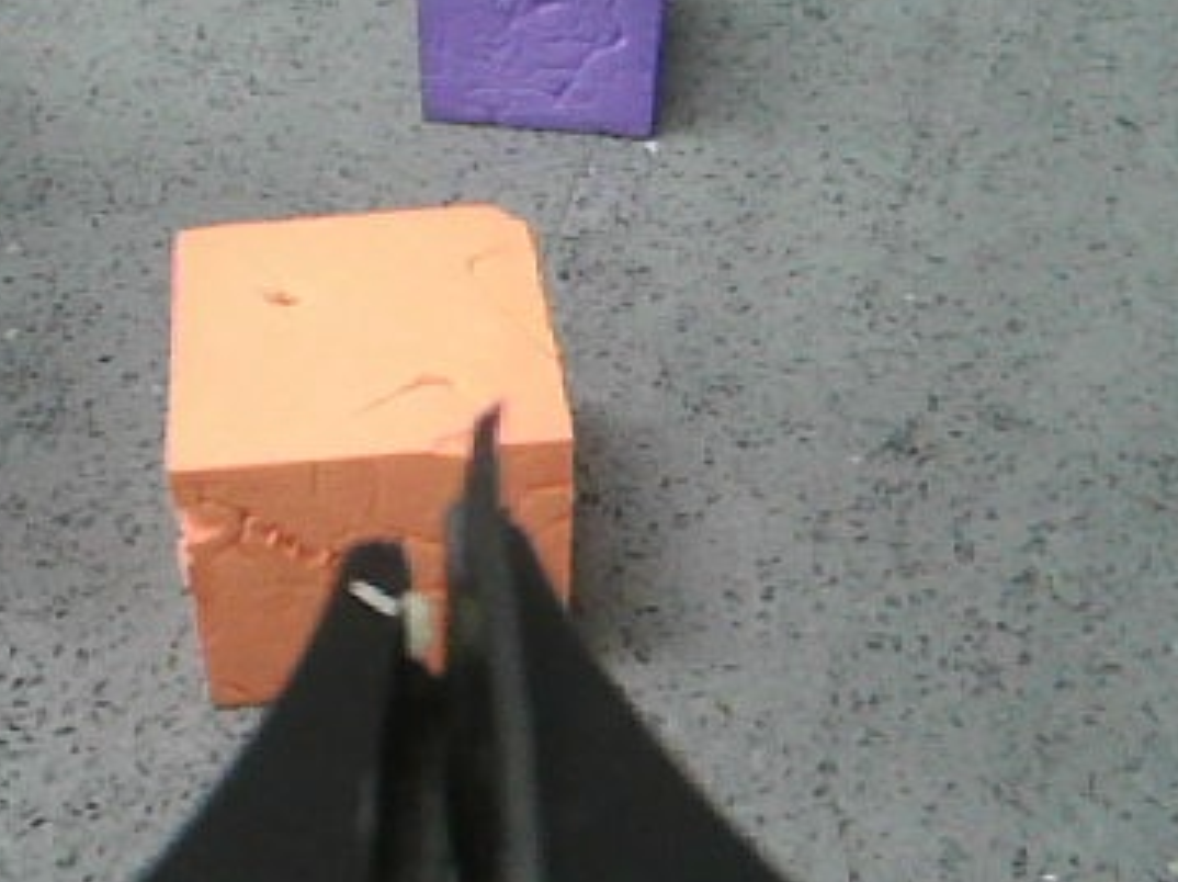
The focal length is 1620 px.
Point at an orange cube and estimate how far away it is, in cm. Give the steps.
Pixel: (343, 343)
Edges: (170, 474), (567, 413)
Size in the image = √((567 − 170)² + (474 − 413)²) = 402 px
True size ≈ 6.2 cm
Distance = focal length × true size / size in the image = 1620 × 6.2 / 402 = 25.0 cm
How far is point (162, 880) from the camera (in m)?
0.07
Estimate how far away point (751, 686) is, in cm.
28.2
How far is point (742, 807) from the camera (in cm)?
26.5
